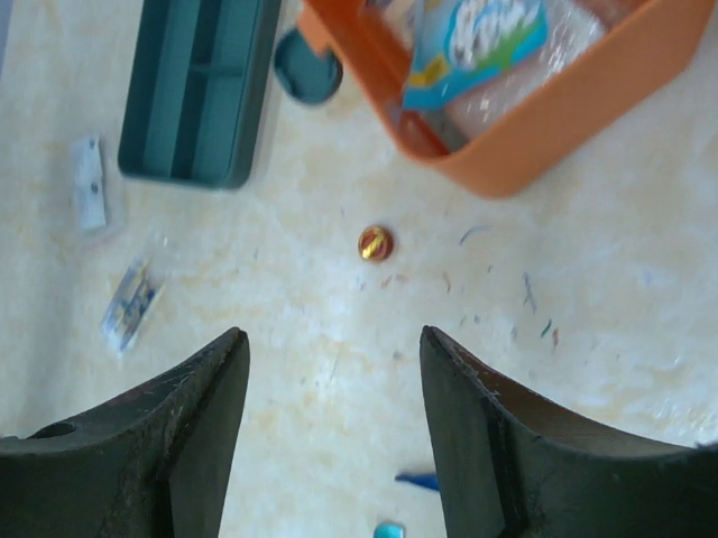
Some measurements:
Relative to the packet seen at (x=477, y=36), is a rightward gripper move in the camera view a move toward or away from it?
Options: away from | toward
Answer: toward
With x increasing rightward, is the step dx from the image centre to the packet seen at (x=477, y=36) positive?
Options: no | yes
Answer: yes
